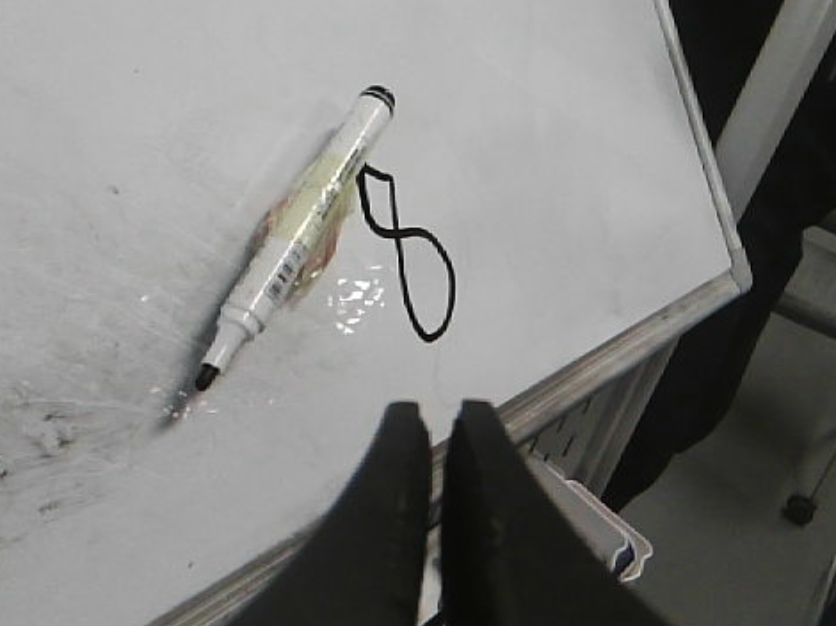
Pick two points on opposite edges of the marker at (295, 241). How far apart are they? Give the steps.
True size ≈ 1.8 cm
Opposite edges: (272, 228), (312, 251)
Size in pixels = √((312 - 272)² + (251 - 228)²) = 46 px
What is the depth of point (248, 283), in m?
0.295
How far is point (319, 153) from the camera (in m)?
0.336
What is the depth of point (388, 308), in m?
0.350
